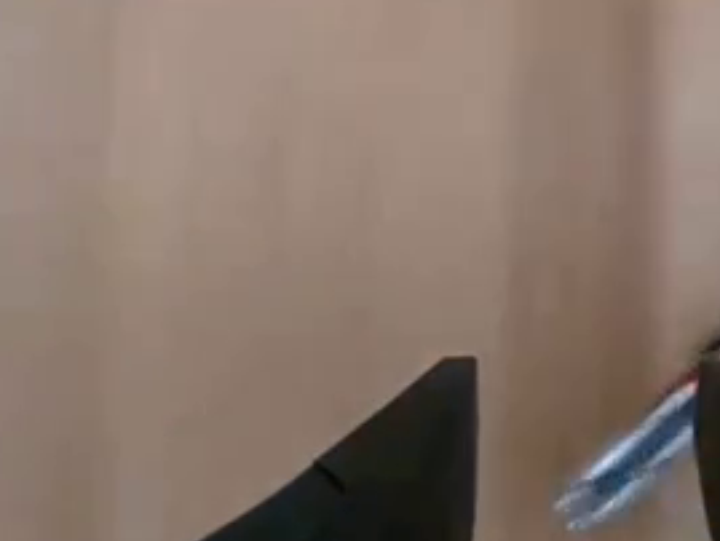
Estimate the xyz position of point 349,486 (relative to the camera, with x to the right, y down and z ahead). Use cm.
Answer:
(-0.1, 1.7, 7.2)

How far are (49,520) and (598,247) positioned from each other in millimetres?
105

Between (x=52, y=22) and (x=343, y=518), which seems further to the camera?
(x=52, y=22)

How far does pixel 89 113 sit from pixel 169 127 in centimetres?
1.5

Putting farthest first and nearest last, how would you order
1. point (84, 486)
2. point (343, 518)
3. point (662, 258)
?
point (84, 486), point (662, 258), point (343, 518)

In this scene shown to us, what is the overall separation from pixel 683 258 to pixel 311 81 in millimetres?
71

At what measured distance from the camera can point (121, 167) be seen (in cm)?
16.1

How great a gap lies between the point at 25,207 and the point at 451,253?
0.249ft

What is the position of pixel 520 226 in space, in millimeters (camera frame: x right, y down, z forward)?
(28, -8, 145)

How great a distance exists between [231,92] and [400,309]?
4.8 cm

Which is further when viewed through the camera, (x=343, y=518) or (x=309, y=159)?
(x=309, y=159)

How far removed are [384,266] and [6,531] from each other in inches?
3.13

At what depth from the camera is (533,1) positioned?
14.6 centimetres

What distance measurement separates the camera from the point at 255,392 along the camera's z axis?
0.15 m

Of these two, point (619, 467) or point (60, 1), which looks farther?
point (60, 1)

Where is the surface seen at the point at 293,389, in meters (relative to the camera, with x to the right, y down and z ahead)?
(-0.011, 0.020, 0.152)

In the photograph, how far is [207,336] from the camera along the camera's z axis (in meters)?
0.16

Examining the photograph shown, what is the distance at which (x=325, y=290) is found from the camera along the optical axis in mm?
152

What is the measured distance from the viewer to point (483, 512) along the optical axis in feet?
0.47

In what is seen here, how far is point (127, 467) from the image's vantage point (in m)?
0.16

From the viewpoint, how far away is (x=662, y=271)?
139 mm

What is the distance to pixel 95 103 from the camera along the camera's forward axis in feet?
0.53

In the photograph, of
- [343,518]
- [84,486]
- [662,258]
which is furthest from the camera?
[84,486]
